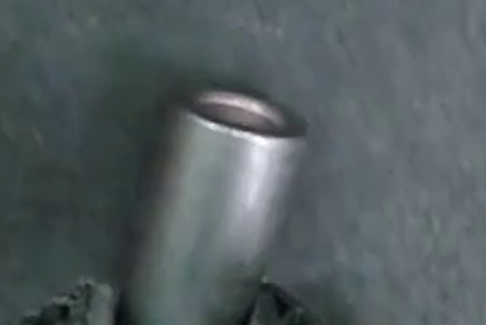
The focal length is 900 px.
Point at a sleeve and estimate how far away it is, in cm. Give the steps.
Pixel: (210, 208)
Opposite edges: (141, 213), (266, 252)
Span in the image = √((266 - 141)² + (252 - 213)²) = 131 px
Physical span ≈ 1.8 cm
Distance from the camera = focal length · physical span / span in the image = 900 · 1.8 / 131 = 12.4 cm
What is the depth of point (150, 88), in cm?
14.0
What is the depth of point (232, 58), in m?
0.136
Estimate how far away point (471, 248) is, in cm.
14.2
